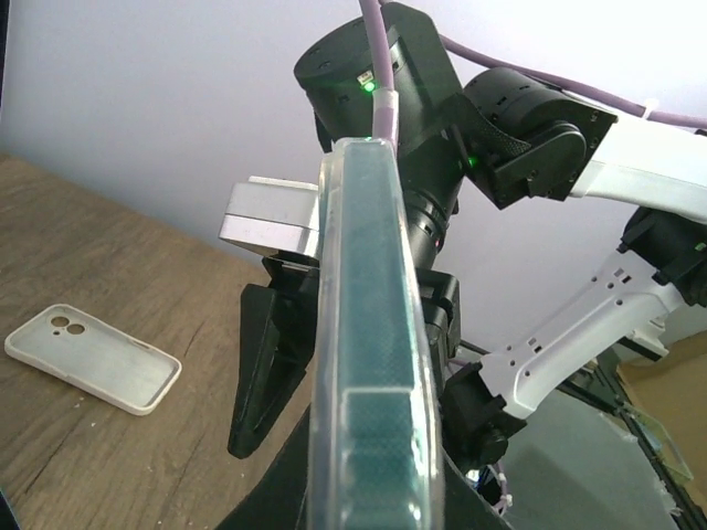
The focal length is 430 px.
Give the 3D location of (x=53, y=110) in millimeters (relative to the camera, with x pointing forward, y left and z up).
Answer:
(664, 472, 245)

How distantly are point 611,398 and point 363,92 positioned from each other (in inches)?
39.61

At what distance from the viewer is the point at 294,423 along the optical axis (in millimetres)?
499

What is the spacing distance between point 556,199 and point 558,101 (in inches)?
2.47

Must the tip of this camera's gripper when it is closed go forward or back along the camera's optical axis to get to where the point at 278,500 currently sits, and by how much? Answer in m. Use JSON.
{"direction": "back", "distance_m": 0.038}

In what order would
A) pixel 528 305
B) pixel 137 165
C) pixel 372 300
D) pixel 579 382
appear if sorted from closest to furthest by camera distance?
pixel 372 300, pixel 137 165, pixel 528 305, pixel 579 382

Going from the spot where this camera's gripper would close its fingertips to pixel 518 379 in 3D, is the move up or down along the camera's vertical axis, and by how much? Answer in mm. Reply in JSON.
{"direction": "down", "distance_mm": 78}

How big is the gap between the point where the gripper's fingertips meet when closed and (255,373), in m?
0.12

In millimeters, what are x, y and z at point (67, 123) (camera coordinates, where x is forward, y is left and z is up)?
(671, 455, 228)

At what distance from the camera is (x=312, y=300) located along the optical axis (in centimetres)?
21.9

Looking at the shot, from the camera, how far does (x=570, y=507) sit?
1.987ft

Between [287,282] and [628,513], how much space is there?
0.72 m

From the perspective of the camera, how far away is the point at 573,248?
731 mm

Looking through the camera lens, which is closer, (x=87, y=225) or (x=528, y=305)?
(x=87, y=225)

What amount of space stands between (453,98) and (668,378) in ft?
12.21

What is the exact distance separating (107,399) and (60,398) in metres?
0.04

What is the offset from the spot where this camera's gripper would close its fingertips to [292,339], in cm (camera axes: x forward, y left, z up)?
(13.3, 3.5, -0.3)

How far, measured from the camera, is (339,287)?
0.07 meters

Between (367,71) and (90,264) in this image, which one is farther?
(90,264)

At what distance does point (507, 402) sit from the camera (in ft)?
1.44

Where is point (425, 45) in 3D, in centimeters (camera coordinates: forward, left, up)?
(20.8, -3.3, 10.8)

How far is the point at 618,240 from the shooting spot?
71.9 centimetres

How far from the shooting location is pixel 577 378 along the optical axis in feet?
3.10

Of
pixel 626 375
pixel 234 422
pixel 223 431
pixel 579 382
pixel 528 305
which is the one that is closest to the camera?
pixel 234 422

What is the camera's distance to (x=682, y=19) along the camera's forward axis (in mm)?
562

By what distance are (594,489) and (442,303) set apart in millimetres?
661

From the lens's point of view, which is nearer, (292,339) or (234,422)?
(234,422)
